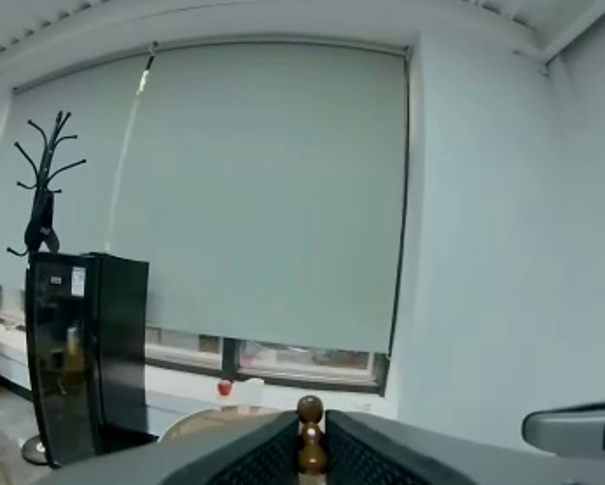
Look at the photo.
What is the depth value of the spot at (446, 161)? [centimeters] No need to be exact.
125 centimeters
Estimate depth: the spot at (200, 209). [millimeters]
1465 millimeters
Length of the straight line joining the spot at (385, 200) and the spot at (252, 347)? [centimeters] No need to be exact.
119 centimeters
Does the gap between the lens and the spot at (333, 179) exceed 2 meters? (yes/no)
no
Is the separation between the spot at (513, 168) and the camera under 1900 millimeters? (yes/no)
yes
